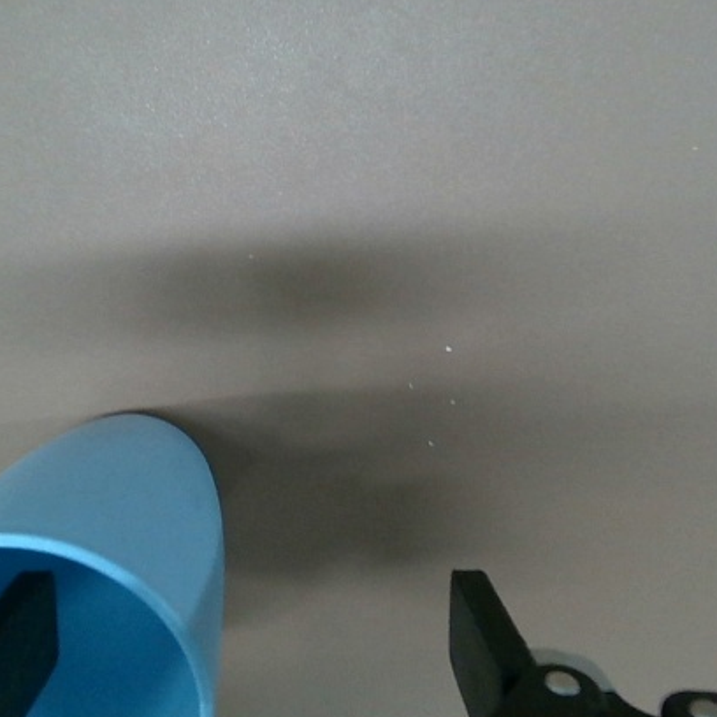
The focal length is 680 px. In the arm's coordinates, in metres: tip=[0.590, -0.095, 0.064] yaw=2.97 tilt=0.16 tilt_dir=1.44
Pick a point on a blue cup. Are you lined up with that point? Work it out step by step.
Blue cup: pixel (79, 552)
Where the gripper would land: (264, 469)
Offset right in the picture ≈ -0.030 m
Offset up in the picture ≈ 0.029 m (measured parallel to the ground, though from here the point appears below the landing spot)
Picture right, in the arm's axes = (cos(yaw), sin(yaw)) = (cos(2.97), sin(2.97)) = (-0.985, 0.171)
Picture up, in the arm's axes = (-sin(yaw), cos(yaw)) = (-0.171, -0.985)
Move = offset right × picture right + offset up × picture up = -0.030 × (-0.985, 0.171) + 0.029 × (-0.171, -0.985) = (0.025, -0.034) m
New position = tip + move = (0.590, -0.095) + (0.025, -0.034) = (0.615, -0.129) m
Length of the move = √(0.025² + (-0.034)²) = 0.042 m
Lined up (within 0.02 m)? 0.042 ≥ 0.02, so no
